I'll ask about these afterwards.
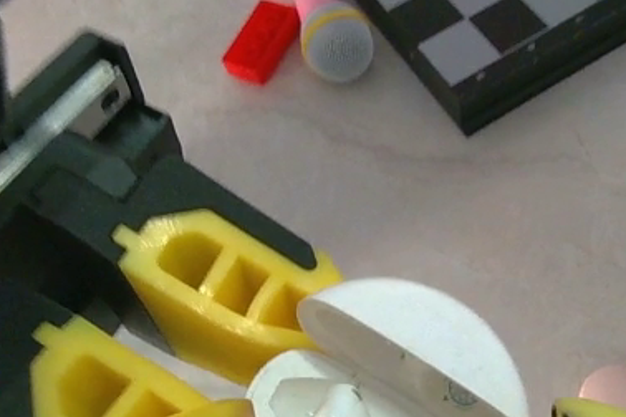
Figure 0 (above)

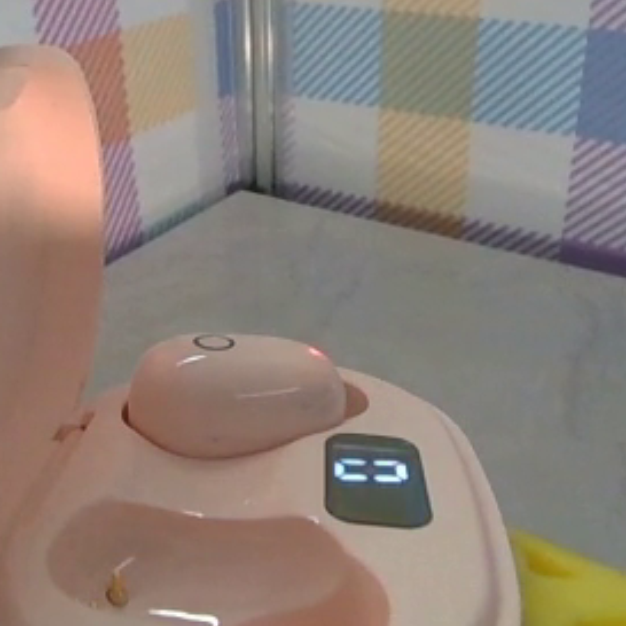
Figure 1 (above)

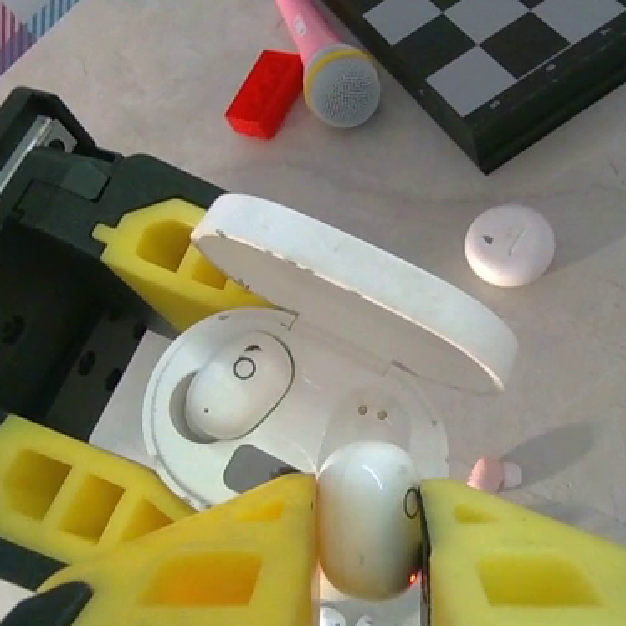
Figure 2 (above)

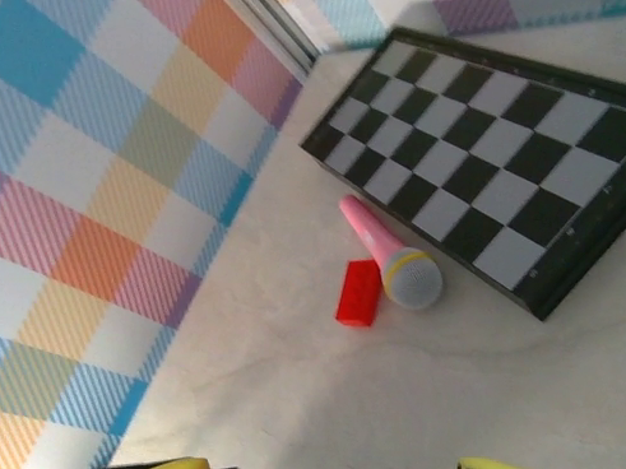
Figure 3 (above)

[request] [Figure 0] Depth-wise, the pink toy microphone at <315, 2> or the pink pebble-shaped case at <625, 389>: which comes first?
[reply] The pink pebble-shaped case
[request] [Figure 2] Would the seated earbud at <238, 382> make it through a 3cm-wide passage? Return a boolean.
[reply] True
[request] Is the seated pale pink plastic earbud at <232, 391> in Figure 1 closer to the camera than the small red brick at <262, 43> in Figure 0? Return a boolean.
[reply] True
